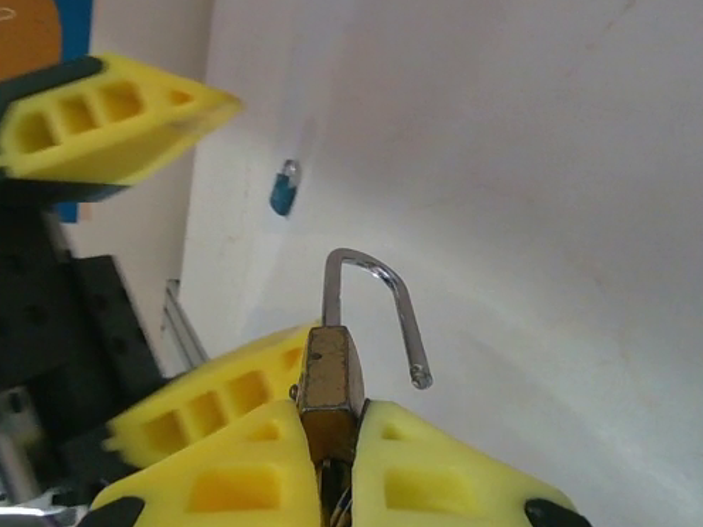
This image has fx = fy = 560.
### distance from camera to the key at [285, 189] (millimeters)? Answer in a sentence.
The distance from the camera to the key at [285, 189] is 421 mm.

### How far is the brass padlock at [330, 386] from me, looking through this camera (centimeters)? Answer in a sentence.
Measured from the camera, the brass padlock at [330, 386] is 9.0 cm away.

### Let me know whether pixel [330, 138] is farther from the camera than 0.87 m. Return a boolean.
false

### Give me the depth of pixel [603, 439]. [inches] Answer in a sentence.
Measured from the camera, pixel [603, 439] is 7.9 in away.

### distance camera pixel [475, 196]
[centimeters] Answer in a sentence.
The camera sees pixel [475, 196] at a depth of 25.6 cm.

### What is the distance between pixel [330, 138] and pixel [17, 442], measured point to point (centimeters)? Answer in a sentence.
The Euclidean distance from pixel [330, 138] to pixel [17, 442] measures 27.5 cm.

